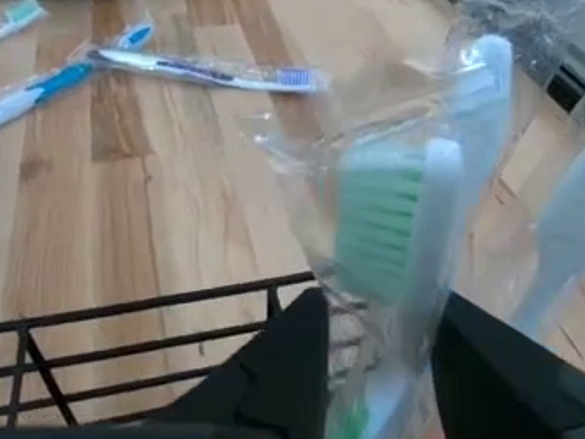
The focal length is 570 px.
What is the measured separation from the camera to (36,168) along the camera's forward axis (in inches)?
14.82

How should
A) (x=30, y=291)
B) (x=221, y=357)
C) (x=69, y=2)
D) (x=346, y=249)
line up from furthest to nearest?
1. (x=69, y=2)
2. (x=30, y=291)
3. (x=221, y=357)
4. (x=346, y=249)

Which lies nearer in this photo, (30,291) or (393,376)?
(393,376)

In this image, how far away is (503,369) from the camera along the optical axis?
0.070m

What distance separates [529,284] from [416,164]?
0.044 metres

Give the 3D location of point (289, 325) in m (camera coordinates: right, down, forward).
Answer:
(0.000, 0.016, 0.087)

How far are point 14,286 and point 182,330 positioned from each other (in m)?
0.095

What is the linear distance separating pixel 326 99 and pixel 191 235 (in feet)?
0.569

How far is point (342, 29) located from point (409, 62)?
0.087 meters

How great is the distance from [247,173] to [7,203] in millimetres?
146

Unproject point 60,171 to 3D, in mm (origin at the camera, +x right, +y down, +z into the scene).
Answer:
(-148, -31, 376)

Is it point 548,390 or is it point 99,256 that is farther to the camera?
point 99,256

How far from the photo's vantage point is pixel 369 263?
9.7 centimetres

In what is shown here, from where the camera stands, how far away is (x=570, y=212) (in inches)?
4.04

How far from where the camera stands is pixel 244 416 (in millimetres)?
62

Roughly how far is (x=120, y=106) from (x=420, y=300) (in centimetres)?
37.9

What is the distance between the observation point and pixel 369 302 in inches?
3.99

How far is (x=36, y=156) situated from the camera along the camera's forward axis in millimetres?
385

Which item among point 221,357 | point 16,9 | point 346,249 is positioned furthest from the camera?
point 16,9

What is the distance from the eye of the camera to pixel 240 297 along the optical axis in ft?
1.001

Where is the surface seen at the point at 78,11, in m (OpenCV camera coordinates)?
(-0.199, -0.194, 0.543)

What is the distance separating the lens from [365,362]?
0.354 feet

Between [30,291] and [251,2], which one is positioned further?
[251,2]
